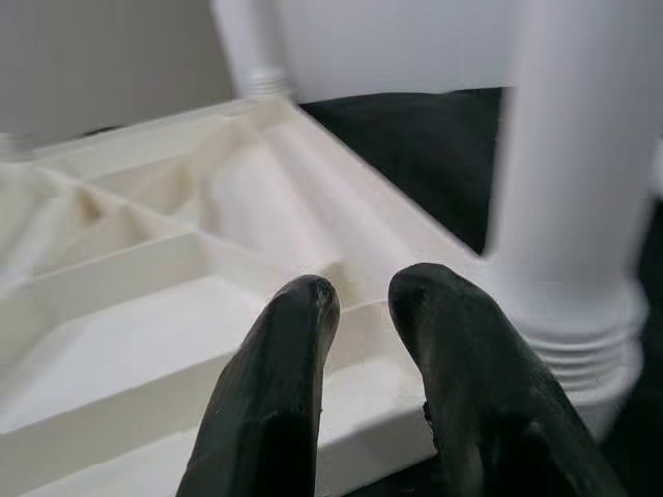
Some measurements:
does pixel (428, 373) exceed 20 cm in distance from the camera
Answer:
No
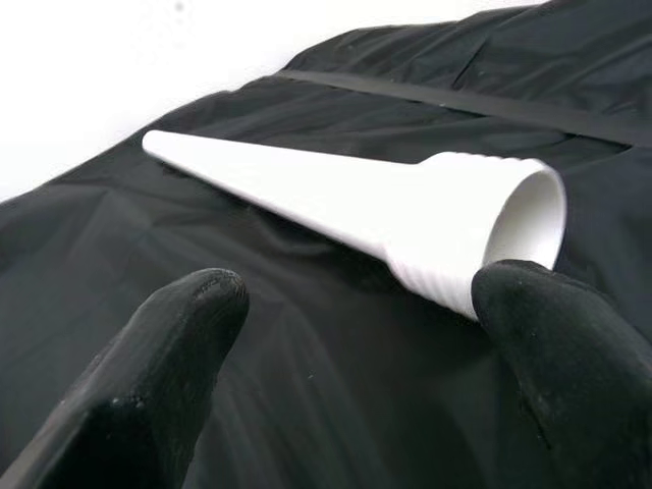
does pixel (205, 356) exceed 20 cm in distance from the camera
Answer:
No
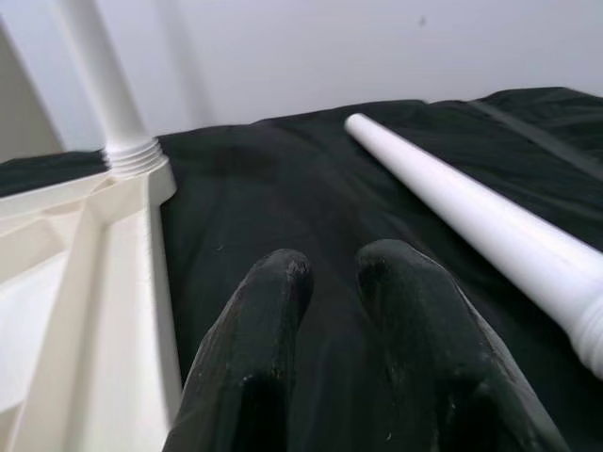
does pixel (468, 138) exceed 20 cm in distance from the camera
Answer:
Yes
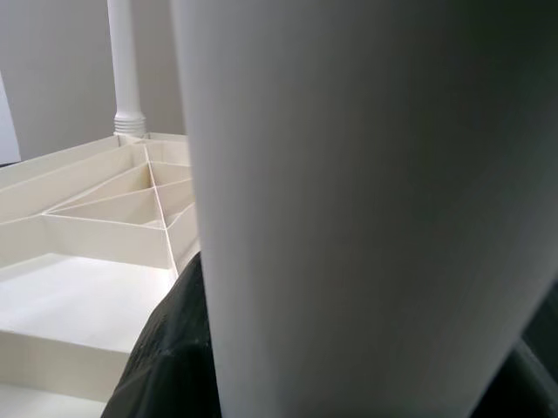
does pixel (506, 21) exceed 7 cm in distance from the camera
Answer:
No
